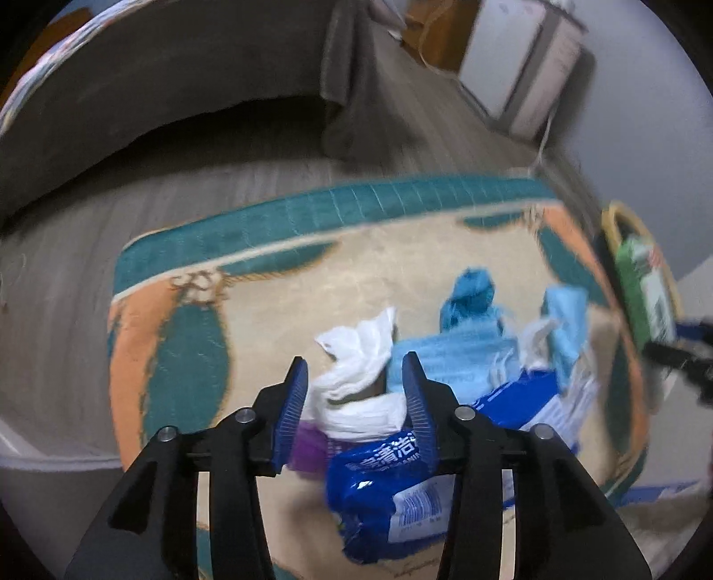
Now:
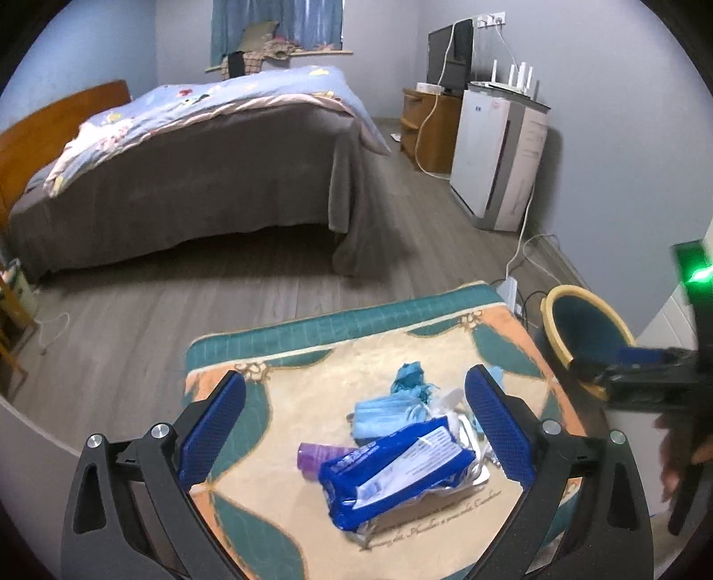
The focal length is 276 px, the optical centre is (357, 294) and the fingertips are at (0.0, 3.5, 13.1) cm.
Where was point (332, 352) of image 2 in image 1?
[336, 246]
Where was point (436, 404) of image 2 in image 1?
[522, 346]
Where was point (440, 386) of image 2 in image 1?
[512, 313]
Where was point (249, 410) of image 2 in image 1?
[195, 359]
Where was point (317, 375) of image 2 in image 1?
[312, 288]
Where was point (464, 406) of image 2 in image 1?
[540, 346]
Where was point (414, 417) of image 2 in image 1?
[504, 373]
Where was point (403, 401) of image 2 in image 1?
[481, 343]
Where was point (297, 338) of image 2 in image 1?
[275, 224]
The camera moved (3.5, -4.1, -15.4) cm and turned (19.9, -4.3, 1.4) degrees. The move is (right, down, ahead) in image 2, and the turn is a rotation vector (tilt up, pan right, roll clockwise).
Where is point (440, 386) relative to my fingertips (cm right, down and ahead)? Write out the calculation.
In image 1: (512, 313)
Lens distortion: noticeable, but triangulation still works here
Corrected for the turn = (512, 313) rotated by (-19.9, 4.3, -1.4) degrees = (558, 415)
Parallax in x = 558 - 440 = 118 px
Pixels from centre = 558 - 357 = 201 px
Depth = (focal length * move right - pixels from centre * move ahead) / parallax = (276 * 3.5 - 201 * (-15.4)) / 118 = (966 - (-3095.4)) / 118 = 4061.4 / 118 = 34.4 cm
Right of the camera ~ 11.1 cm
Down from the camera ~ 12.3 cm
Offset = (right, down, depth) - fingertips = (11.1, 12.3, 34.4) - (0.0, 3.5, 13.1) = (11.1, 8.8, 21.3) cm
Between the fingers? no
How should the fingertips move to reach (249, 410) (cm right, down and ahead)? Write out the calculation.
In image 1: (195, 359)
Lens distortion: too large to triangulate
Estimated depth ~ 30.3 cm
Right of the camera ~ -13.5 cm
Down from the camera ~ 14.4 cm
Offset = (right, down, depth) - fingertips = (-13.5, 14.4, 30.3) - (0.0, 3.5, 13.1) = (-13.5, 10.9, 17.2) cm
Between the fingers? no
